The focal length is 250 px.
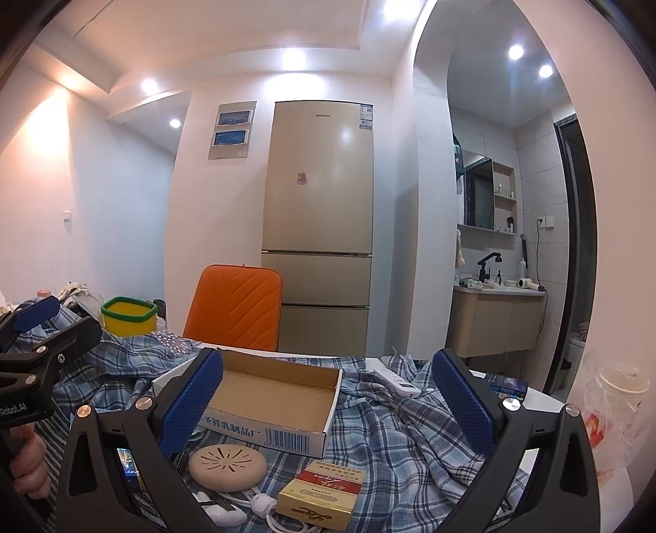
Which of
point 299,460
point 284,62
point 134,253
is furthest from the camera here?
point 134,253

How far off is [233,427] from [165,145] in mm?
3691

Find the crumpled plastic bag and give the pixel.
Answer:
(615, 414)

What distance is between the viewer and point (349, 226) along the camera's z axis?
114.6 centimetres

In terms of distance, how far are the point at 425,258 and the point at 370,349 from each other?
0.823 meters

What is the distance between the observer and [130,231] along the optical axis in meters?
2.338

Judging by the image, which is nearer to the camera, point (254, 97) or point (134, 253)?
point (254, 97)

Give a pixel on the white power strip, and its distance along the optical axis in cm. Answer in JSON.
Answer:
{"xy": [398, 383], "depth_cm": 36.5}

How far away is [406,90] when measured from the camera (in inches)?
49.71

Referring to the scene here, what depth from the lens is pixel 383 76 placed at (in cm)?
152.9

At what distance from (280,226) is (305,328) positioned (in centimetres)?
49.2

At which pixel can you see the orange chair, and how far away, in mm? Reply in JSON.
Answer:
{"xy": [238, 310], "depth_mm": 741}

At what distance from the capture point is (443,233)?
123.0 cm

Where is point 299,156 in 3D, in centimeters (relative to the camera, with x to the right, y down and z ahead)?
(-13.5, -58.1, 111.2)

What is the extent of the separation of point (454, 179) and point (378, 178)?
0.576 meters

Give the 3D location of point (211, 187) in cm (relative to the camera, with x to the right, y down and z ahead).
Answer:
(-83.8, -64.6, 160.2)

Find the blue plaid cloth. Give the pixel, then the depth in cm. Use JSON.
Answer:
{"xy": [394, 435], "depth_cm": 26.3}

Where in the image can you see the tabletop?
(544, 399)

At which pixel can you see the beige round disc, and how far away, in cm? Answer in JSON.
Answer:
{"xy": [228, 468], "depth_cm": 17.7}

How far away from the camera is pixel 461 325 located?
1300mm

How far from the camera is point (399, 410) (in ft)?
1.039

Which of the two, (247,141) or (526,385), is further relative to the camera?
(247,141)

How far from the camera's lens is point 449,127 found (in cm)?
117.2
